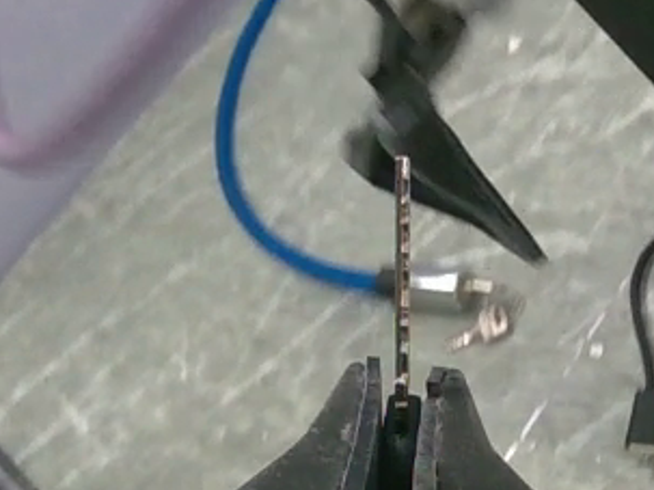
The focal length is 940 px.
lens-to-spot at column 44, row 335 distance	0.75 meters
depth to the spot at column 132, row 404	0.65 meters
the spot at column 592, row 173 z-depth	0.55 meters
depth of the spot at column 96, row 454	0.64 meters
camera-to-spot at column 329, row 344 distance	0.59 meters
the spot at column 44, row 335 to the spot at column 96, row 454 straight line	0.14 meters
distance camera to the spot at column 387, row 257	0.60 meters
